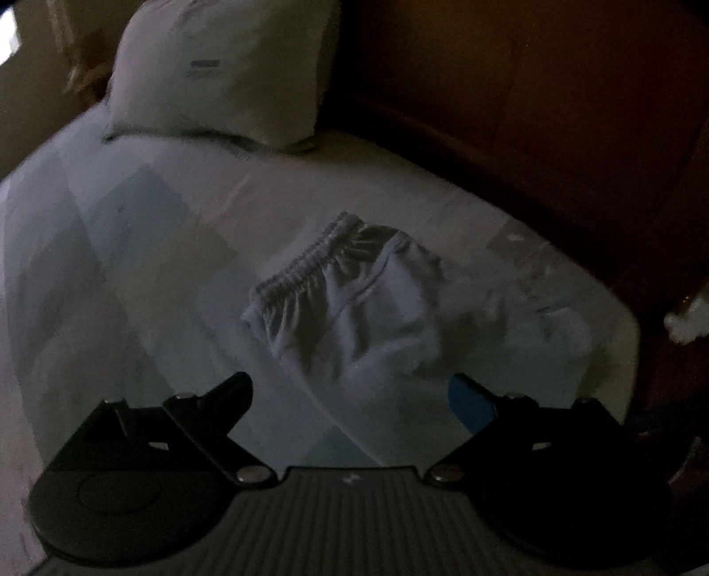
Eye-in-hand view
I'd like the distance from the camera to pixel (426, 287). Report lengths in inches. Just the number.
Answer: 12.7
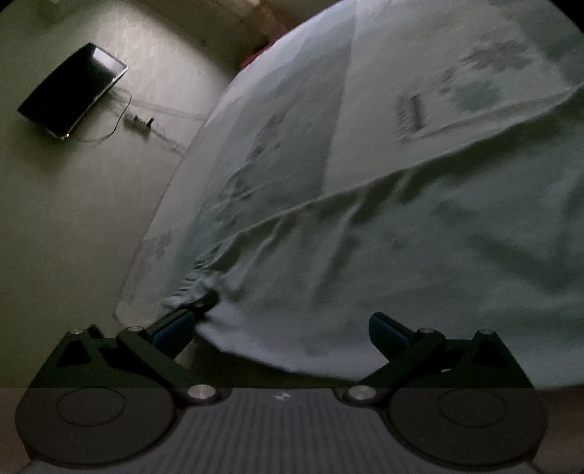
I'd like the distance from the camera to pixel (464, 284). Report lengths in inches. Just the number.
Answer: 6.5
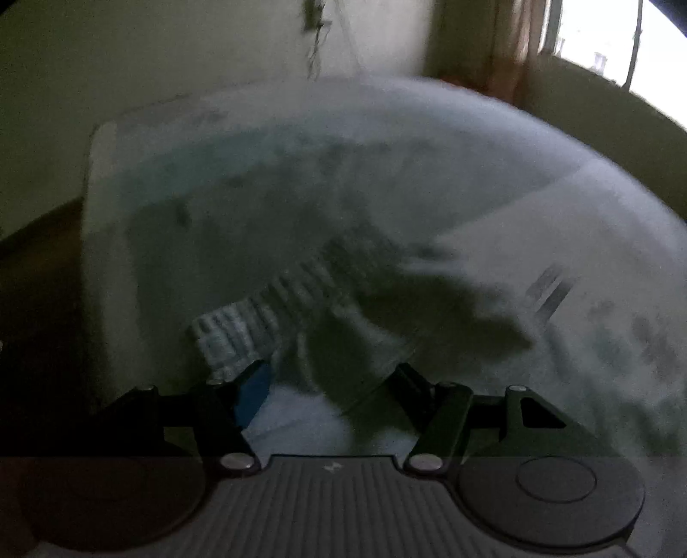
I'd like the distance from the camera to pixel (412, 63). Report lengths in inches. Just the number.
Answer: 71.9
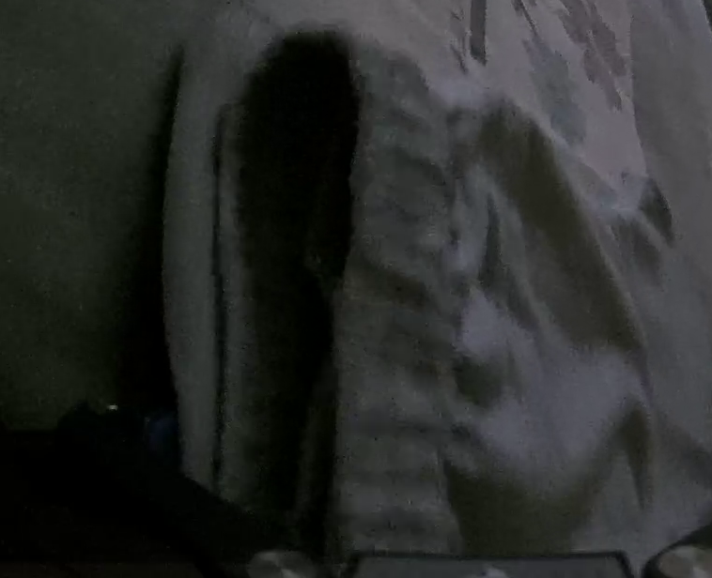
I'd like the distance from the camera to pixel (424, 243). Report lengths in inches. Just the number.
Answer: 4.7
